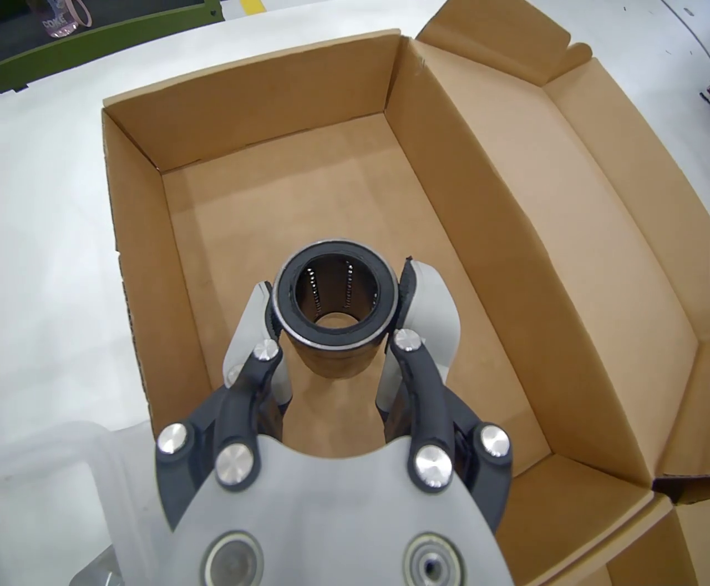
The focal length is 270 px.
| closer to camera (the spot at (x=592, y=476) vs the spot at (x=627, y=291)) | The spot at (x=592, y=476). |
| closer to camera (the spot at (x=283, y=77) vs the spot at (x=608, y=528)) | The spot at (x=608, y=528). |
| closer to camera (the spot at (x=287, y=438) vs the spot at (x=349, y=255)) | The spot at (x=349, y=255). |
| viewer distance to the spot at (x=358, y=420) | 6.8 inches. |
